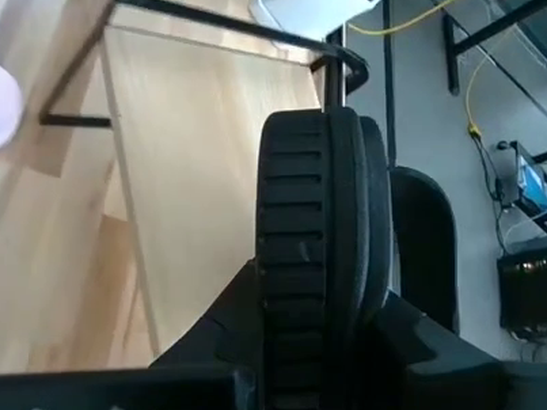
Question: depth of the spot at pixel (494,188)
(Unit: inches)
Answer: That's 126.3 inches.

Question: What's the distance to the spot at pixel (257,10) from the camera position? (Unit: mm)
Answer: It's roughly 609 millimetres from the lens.

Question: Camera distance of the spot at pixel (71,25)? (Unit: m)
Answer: About 0.434 metres.

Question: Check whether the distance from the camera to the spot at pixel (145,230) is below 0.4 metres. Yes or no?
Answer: Yes

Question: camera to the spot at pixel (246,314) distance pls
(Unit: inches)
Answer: About 3.0 inches.

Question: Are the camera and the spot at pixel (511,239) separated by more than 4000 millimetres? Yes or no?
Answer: No

